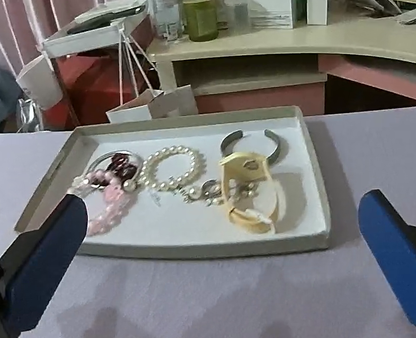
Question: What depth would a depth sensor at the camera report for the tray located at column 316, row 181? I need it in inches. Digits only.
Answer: 11.8

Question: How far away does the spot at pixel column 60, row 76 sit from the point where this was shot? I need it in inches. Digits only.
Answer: 27.7

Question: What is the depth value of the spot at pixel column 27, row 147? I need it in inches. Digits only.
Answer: 17.9

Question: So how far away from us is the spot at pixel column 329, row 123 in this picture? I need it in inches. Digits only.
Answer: 15.2

